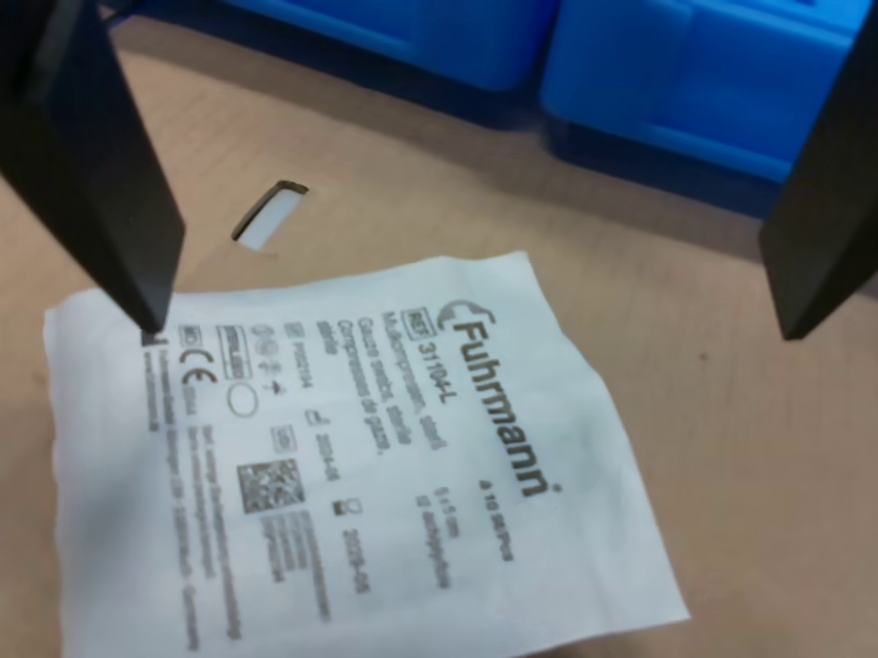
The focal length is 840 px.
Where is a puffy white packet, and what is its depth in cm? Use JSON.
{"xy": [371, 465], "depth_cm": 12.4}
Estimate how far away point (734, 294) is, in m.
0.212
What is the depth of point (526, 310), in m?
0.152
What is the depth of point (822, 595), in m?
0.156
